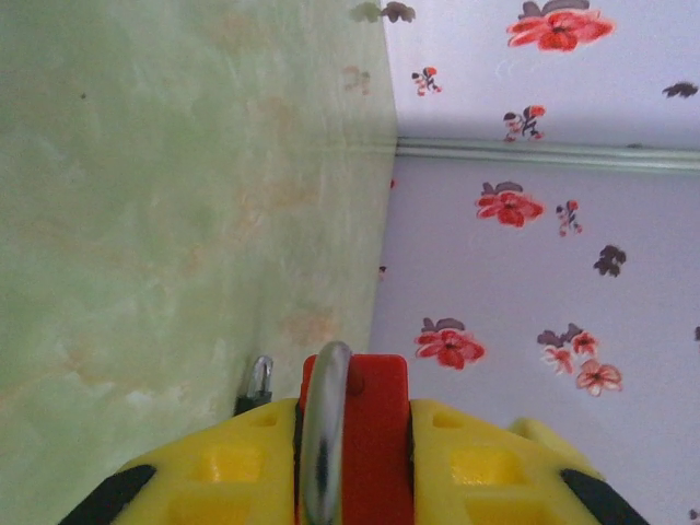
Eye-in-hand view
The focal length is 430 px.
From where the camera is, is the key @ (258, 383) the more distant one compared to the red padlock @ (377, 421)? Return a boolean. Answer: true
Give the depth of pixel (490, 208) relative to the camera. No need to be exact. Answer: ~79 centimeters
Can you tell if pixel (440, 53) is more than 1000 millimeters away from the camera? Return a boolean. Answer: false
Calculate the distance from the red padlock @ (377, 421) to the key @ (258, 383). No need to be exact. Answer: ~19 centimeters
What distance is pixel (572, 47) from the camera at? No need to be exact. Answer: ~55 centimeters
